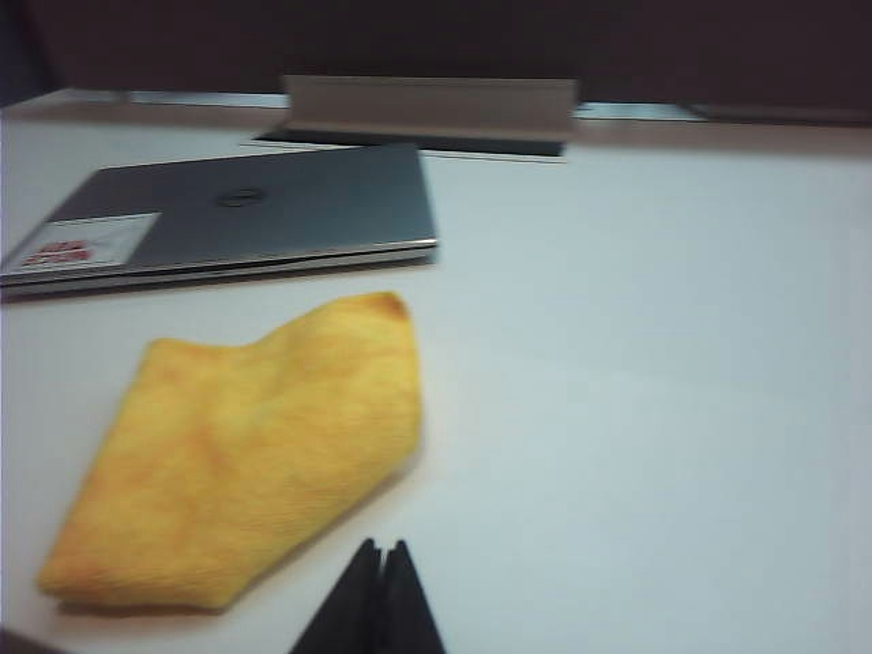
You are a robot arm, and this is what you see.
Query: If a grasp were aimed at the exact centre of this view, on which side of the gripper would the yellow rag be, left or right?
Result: Left.
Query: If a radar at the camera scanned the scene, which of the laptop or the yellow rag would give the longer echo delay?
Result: The laptop.
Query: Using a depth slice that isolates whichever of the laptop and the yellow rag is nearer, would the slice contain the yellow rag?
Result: Yes.
